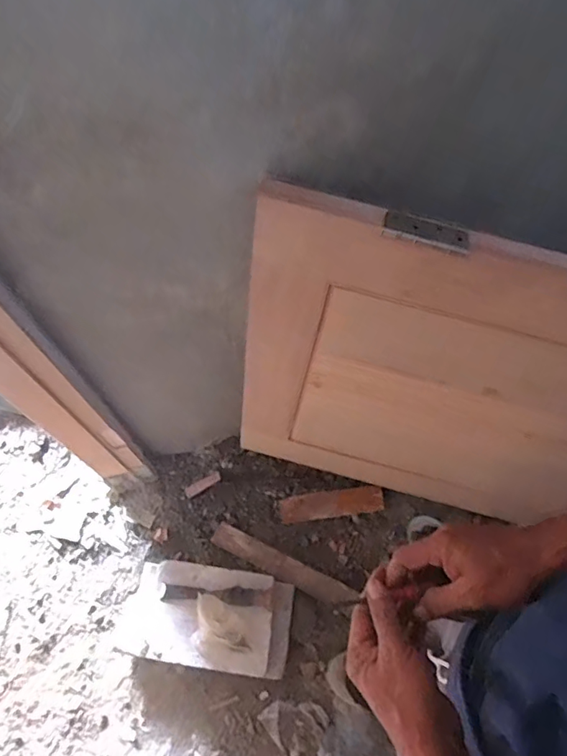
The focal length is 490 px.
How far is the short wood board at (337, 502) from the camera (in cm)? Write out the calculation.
Edge pixels: (278, 511), (383, 497)
Real size: about 29.9 cm
Size in the image = sqrt((383 - 278)^2 + (511 - 497)^2) = 106 px
Distance from the camera = focal length * real size / size in the image = 490 * 29.9 / 106 = 138.2 cm
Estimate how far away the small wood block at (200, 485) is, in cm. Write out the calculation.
Edge pixels: (185, 495), (220, 474)
Real size: about 11.4 cm
Size in the image = sqrt((220 - 185)^2 + (495 - 474)^2) = 41 px
Distance from the camera = focal length * real size / size in the image = 490 * 11.4 / 41 = 136.2 cm
